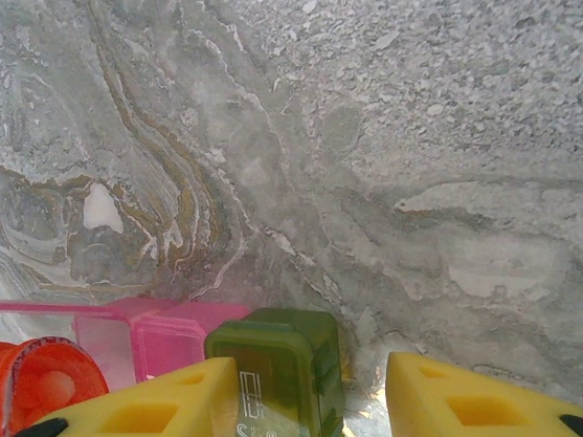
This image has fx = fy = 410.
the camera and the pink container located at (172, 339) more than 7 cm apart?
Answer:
yes
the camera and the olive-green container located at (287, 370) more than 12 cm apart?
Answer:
no
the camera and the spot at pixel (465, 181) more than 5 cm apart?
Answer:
yes
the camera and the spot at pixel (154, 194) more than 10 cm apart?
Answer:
yes
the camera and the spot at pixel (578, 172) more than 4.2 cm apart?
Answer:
yes
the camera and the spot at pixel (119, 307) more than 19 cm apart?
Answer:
no
